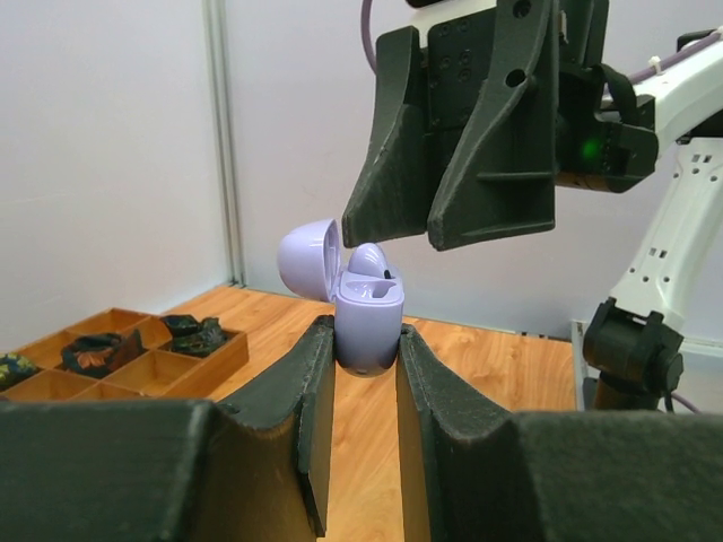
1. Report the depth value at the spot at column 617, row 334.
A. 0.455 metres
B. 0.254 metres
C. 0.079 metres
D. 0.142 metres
A
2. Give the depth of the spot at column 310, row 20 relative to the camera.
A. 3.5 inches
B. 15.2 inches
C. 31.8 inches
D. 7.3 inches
C
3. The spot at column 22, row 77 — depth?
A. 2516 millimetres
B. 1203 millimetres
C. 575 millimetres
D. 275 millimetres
C
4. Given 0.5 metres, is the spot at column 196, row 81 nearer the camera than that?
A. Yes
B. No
B
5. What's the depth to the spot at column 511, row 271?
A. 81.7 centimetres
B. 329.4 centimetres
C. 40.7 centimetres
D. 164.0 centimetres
A
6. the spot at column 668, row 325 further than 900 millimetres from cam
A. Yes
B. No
B
